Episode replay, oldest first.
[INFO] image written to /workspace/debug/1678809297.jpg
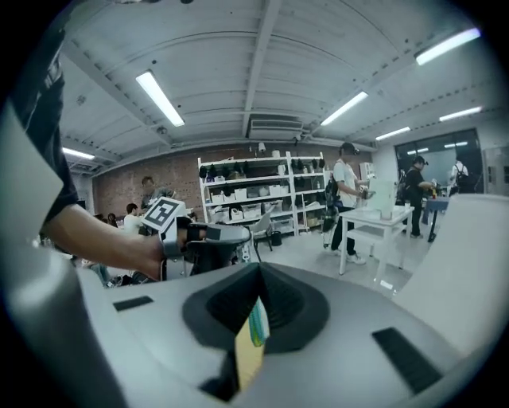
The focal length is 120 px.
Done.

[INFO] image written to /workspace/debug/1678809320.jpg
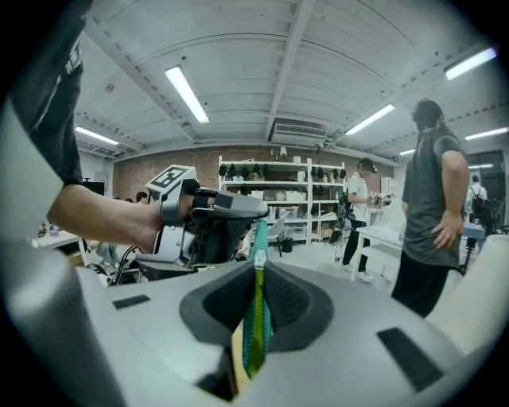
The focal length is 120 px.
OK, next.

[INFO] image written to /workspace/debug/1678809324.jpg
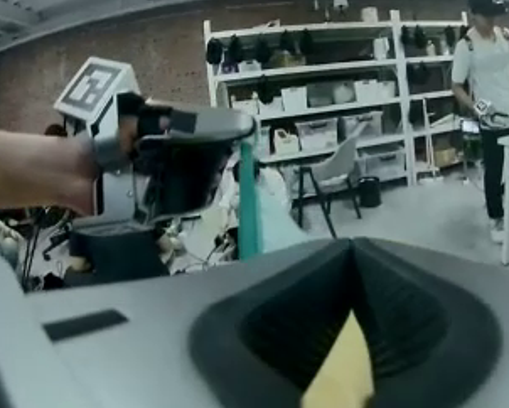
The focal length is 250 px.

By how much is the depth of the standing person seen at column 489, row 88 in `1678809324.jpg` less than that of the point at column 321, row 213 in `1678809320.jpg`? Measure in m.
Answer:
1.9 m
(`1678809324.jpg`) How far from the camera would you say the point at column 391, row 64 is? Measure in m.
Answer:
about 2.3 m
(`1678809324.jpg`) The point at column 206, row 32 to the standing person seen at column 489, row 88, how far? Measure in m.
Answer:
about 2.6 m
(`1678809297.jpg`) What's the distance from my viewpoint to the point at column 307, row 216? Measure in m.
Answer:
about 3.2 m
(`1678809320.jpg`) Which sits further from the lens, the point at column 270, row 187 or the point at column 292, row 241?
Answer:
the point at column 270, row 187
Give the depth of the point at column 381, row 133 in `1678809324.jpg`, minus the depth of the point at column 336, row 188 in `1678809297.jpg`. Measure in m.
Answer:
1.1 m
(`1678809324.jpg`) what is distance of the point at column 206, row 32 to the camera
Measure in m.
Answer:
about 2.3 m
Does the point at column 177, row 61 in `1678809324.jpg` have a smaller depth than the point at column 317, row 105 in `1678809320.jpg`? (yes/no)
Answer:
no
